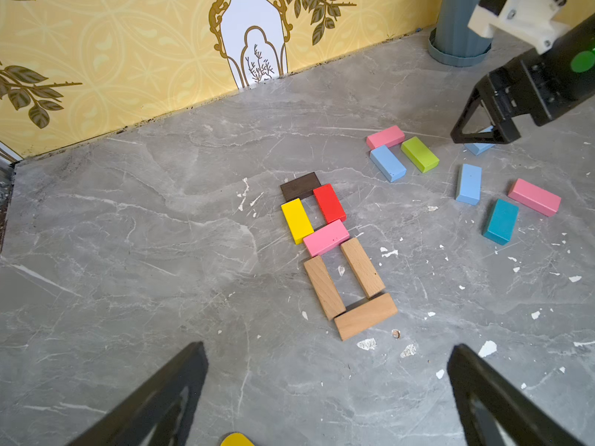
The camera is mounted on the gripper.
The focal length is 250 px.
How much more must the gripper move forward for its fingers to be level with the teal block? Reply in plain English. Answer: Roughly 242 millimeters ahead of the tips.
